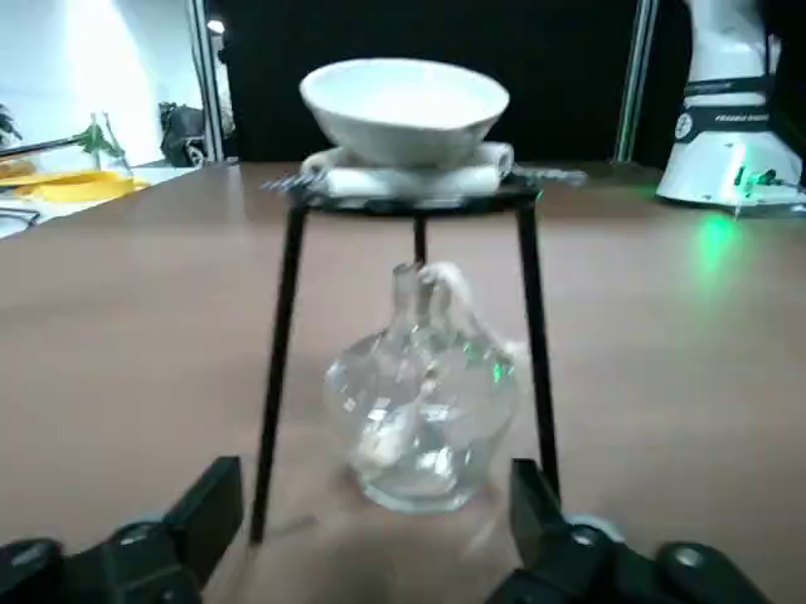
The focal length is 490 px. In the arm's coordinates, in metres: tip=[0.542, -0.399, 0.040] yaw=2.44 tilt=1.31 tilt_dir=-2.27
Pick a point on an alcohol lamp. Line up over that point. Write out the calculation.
Alcohol lamp: at (423, 410)
Going straight down, the gripper lands at: (384, 560)
Error right in the picture ≈ 0.015 m
Error up in the picture ≈ 0.023 m
Picture right, in the arm's axes = (cos(yaw), sin(yaw)) = (cos(2.44), sin(2.44)) = (-0.764, 0.645)
Picture up, in the arm's axes = (-sin(yaw), cos(yaw)) = (-0.645, -0.764)
Move = error right × picture right + error up × picture up = 0.015 × (-0.764, 0.645) + 0.023 × (-0.645, -0.764) = (-0.026, -0.008) m
New position = tip + move = (0.542, -0.399) + (-0.026, -0.008) = (0.516, -0.407) m
Distance to move = √((-0.026)² + (-0.008)²) = 0.027 m
Lined up before moving (within 0.02 m)? 0.027 ≥ 0.02, so no
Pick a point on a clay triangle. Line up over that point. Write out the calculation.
Clay triangle: at (485, 178)
Going straight down, the gripper lands at: (384, 560)
Error right in the picture ≈ 0.032 m
Error up in the picture ≈ 0.016 m
Picture right, in the arm's axes = (cos(yaw), sin(yaw)) = (cos(2.44), sin(2.44)) = (-0.764, 0.645)
Picture up, in the arm's axes = (-sin(yaw), cos(yaw)) = (-0.645, -0.764)
Move = error right × picture right + error up × picture up = 0.032 × (-0.764, 0.645) + 0.016 × (-0.645, -0.764) = (-0.035, 0.008) m
New position = tip + move = (0.542, -0.399) + (-0.035, 0.008) = (0.507, -0.391) m
Distance to move = √((-0.035)² + 0.008²) = 0.036 m
Lined up before moving (within 0.02 m)? 0.036 ≥ 0.02, so no
